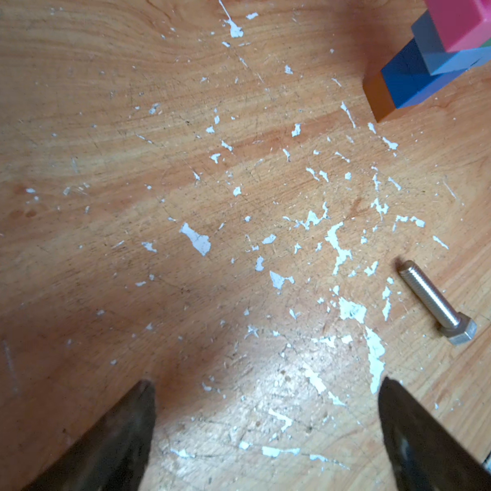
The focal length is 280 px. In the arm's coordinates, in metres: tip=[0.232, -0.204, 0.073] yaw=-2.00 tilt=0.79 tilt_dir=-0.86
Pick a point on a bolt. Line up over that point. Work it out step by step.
Bolt: pixel (459, 328)
Where the gripper would land: (221, 362)
Gap right in the image: about 0.170 m
Gap up in the image: about 0.012 m
Image right, in the arm's axes = (cos(yaw), sin(yaw)) = (cos(-2.00), sin(-2.00)) = (-0.416, -0.909)
Image up, in the arm's axes = (-sin(yaw), cos(yaw)) = (0.909, -0.416)
Move = gap right * image right + gap up * image up = 0.170 * (-0.416, -0.909) + 0.012 * (0.909, -0.416) = (-0.060, -0.160) m
New position = tip + move = (0.232, -0.204) + (-0.060, -0.160) = (0.172, -0.364) m
Distance to move = sqrt((-0.060)^2 + (-0.160)^2) = 0.171 m
Lined up to begin with (within 0.02 m)? 0.171 >= 0.02, so no
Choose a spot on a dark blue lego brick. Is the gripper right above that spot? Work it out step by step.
Dark blue lego brick: pixel (413, 84)
Where the gripper would land: (221, 362)
Gap right in the image: about 0.126 m
Gap up in the image: about 0.174 m
Image right, in the arm's axes = (cos(yaw), sin(yaw)) = (cos(-2.00), sin(-2.00)) = (-0.416, -0.909)
Image up, in the arm's axes = (-sin(yaw), cos(yaw)) = (0.909, -0.416)
Move = gap right * image right + gap up * image up = 0.126 * (-0.416, -0.909) + 0.174 * (0.909, -0.416) = (0.106, -0.187) m
New position = tip + move = (0.232, -0.204) + (0.106, -0.187) = (0.338, -0.391) m
Distance to move = sqrt(0.106^2 + (-0.187)^2) = 0.215 m
Lined up (within 0.02 m)? 0.215 >= 0.02, so no
